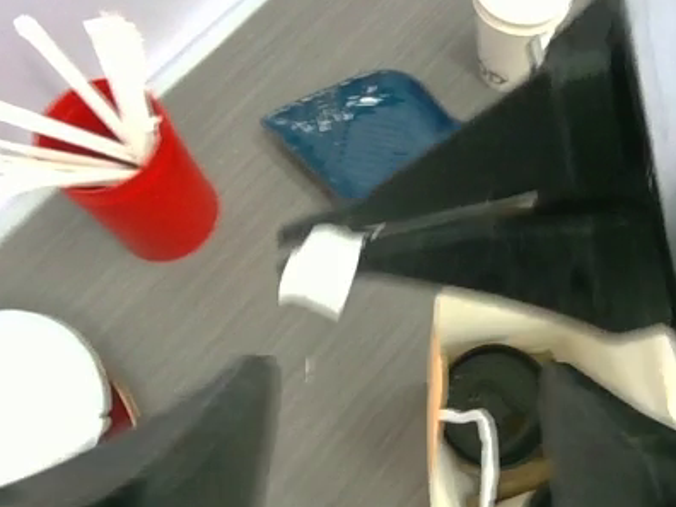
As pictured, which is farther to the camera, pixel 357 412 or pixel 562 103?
pixel 357 412

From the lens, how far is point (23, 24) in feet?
1.782

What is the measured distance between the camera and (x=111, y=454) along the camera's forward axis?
3.66 inches

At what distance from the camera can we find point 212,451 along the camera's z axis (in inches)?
4.16

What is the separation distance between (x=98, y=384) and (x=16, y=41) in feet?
1.041

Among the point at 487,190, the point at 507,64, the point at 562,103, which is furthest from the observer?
the point at 507,64

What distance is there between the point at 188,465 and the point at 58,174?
0.496 m

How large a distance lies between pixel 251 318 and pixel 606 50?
0.566 meters

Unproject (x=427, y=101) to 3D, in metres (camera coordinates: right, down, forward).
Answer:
(0.093, -0.155, 0.687)

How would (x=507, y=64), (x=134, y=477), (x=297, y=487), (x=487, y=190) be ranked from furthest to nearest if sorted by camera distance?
(x=507, y=64) > (x=297, y=487) > (x=487, y=190) > (x=134, y=477)

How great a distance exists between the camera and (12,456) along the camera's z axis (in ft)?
1.985

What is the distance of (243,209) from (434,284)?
552 millimetres

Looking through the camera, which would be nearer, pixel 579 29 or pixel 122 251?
pixel 579 29

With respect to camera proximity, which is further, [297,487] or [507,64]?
[507,64]

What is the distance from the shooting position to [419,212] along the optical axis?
0.525ft

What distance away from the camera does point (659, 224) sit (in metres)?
0.114

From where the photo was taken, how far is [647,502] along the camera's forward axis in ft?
0.249

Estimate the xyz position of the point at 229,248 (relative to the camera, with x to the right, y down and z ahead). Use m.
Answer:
(-0.105, -0.004, 0.685)

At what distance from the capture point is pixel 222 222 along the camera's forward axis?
2.285 feet

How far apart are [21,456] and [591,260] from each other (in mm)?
603

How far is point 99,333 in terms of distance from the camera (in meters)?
0.669

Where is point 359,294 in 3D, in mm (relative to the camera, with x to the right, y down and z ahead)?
(22, 40, 650)
